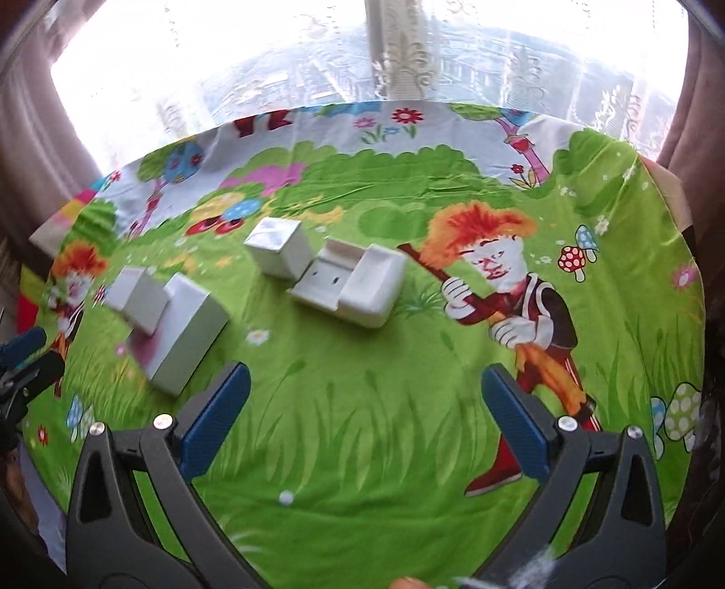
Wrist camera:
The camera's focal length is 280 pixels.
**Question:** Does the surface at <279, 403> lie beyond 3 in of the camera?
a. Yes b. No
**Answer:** a. Yes

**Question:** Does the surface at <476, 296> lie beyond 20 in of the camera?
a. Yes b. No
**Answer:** b. No

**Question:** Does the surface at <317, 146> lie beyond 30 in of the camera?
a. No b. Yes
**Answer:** a. No

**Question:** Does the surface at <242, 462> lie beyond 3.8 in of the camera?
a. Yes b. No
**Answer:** a. Yes

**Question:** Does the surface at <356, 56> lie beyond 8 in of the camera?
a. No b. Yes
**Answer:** b. Yes

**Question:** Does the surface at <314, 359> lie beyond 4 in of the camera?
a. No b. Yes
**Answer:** b. Yes

